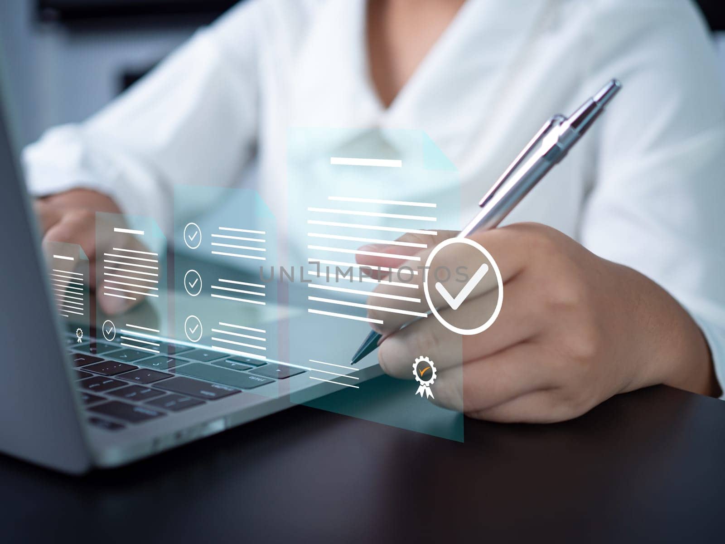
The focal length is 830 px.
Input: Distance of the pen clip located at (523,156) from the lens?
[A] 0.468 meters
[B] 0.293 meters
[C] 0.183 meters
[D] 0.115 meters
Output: [B] 0.293 meters
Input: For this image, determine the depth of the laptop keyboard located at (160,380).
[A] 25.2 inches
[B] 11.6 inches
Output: [B] 11.6 inches
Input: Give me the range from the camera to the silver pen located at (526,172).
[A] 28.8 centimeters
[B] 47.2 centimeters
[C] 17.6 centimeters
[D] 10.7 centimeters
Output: [A] 28.8 centimeters
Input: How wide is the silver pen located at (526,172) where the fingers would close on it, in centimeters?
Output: 1.1 centimeters
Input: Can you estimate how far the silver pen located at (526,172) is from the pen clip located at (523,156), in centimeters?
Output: 0.8 centimeters
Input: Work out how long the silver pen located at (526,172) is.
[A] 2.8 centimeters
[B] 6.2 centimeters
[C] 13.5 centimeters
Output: [C] 13.5 centimeters
